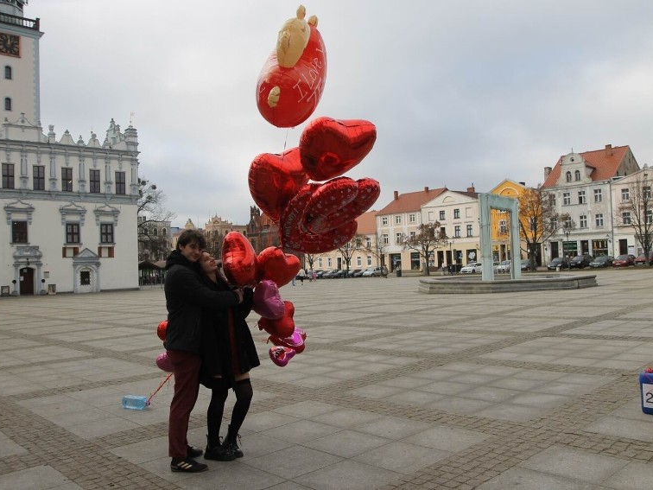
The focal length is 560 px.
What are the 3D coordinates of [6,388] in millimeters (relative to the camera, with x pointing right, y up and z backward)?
(-4808, -2153, -8387)

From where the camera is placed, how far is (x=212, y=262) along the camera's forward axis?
4.75 meters

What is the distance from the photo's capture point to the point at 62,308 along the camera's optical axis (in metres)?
28.1

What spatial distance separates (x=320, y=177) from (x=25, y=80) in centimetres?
5786

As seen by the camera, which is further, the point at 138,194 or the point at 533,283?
the point at 138,194

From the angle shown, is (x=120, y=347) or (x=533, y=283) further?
(x=533, y=283)

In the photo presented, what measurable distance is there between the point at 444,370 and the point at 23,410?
5805mm

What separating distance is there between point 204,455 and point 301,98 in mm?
3301

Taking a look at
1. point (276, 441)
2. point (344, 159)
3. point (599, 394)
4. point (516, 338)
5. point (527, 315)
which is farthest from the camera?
point (527, 315)

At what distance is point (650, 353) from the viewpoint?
9160 millimetres

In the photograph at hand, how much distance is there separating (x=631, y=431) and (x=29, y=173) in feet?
174

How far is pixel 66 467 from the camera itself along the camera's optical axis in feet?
16.0

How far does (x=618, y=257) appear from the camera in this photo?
57292 millimetres

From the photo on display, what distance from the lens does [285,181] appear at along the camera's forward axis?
16.6 feet

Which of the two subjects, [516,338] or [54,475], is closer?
[54,475]

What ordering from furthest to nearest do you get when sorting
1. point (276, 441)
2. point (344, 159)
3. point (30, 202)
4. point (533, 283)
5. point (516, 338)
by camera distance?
point (30, 202) > point (533, 283) > point (516, 338) > point (276, 441) > point (344, 159)

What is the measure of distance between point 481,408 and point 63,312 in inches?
920

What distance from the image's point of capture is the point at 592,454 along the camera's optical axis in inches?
188

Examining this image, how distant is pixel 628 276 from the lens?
3715cm

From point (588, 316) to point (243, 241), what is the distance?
12519 millimetres

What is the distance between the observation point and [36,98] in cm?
5349

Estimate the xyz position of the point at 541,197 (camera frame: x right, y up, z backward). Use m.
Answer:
(22.98, 5.09, -60.61)

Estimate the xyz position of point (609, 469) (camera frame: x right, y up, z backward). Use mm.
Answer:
(2208, -1753, -4426)
